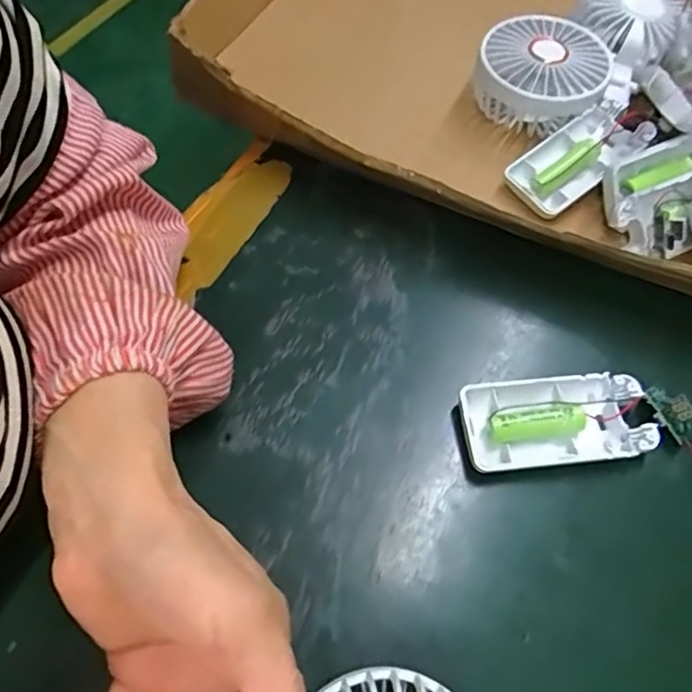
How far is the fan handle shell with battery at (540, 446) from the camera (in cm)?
31.0
